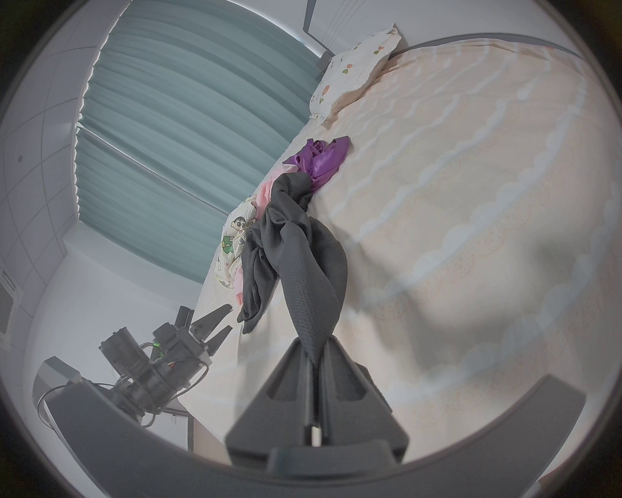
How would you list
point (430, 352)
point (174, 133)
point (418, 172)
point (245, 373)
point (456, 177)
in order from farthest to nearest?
point (174, 133) > point (245, 373) > point (418, 172) > point (456, 177) > point (430, 352)

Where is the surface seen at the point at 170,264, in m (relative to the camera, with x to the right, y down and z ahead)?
(-2.238, 0.239, 2.191)

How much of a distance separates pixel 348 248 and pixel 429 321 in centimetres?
11.4

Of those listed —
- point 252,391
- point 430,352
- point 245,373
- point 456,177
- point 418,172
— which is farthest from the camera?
point 245,373

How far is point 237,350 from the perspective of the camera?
0.981 ft

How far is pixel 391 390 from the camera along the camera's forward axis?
8.9 centimetres

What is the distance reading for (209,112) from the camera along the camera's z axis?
1036 mm

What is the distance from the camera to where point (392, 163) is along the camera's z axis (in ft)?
0.622

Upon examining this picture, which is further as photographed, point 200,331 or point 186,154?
point 186,154

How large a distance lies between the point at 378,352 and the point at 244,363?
25.8 centimetres

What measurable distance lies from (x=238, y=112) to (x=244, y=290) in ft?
5.030

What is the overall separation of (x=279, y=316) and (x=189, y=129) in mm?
1772

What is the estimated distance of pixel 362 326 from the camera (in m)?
0.133

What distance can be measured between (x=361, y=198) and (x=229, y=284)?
43.9 centimetres

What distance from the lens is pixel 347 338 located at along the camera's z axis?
0.456 feet

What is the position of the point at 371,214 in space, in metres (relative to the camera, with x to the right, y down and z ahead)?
(0.070, -0.040, 0.184)

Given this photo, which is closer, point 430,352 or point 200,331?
point 430,352

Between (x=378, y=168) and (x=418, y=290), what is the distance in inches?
6.77

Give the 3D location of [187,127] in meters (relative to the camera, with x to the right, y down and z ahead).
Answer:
(-1.096, -1.079, 1.068)

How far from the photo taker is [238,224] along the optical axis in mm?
391

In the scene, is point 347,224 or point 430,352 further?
point 347,224

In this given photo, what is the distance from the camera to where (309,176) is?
308 mm

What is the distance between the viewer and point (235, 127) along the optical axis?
117.8 centimetres
